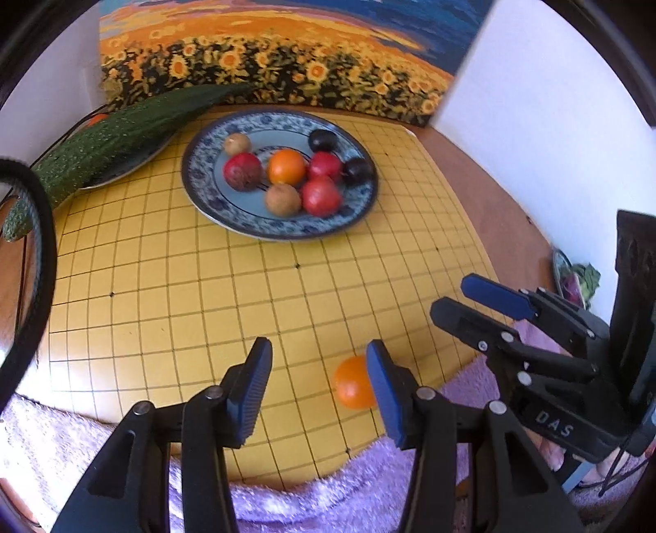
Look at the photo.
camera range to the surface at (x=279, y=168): 0.18 m
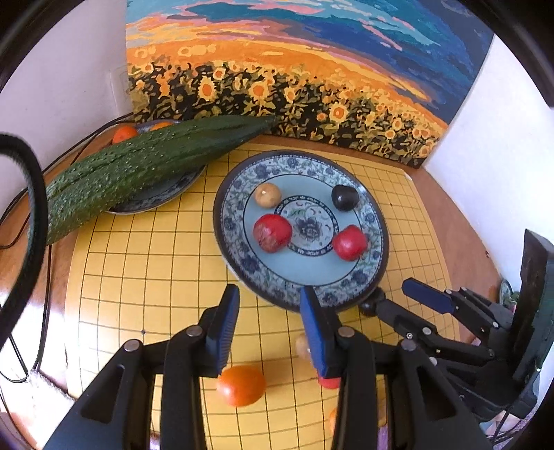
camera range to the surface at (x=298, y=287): 0.17 m
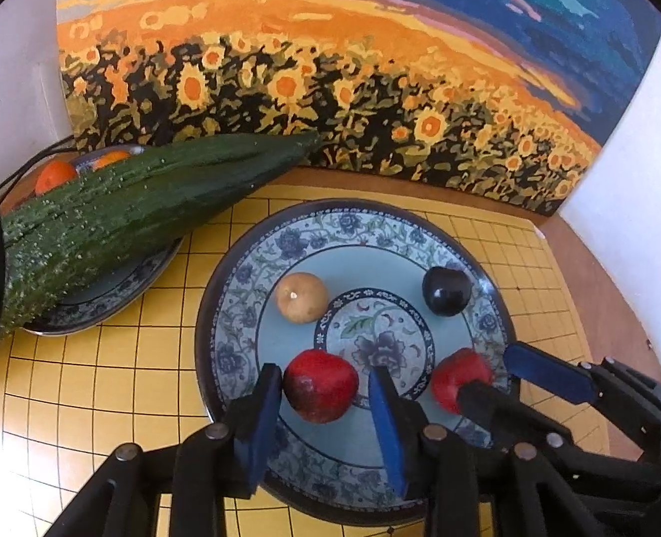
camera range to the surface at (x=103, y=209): 0.11 m
